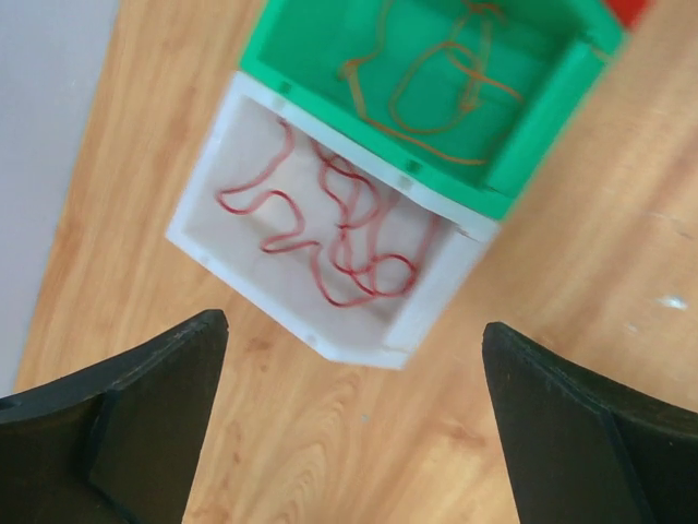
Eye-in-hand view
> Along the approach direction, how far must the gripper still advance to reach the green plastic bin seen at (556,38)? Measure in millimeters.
205 mm ahead.
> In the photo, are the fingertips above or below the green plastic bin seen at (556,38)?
The fingertips appear below the green plastic bin seen at (556,38) in the photo.
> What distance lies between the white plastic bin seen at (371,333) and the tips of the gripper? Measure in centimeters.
Estimated at 17.7 cm.
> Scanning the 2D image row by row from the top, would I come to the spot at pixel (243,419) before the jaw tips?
No.
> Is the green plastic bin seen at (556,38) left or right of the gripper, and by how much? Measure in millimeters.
Maybe 118 mm to the right.
